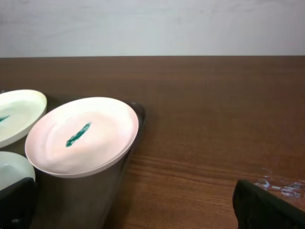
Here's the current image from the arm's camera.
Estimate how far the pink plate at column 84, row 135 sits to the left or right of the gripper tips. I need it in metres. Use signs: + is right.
-0.089
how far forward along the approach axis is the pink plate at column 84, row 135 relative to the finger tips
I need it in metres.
0.240
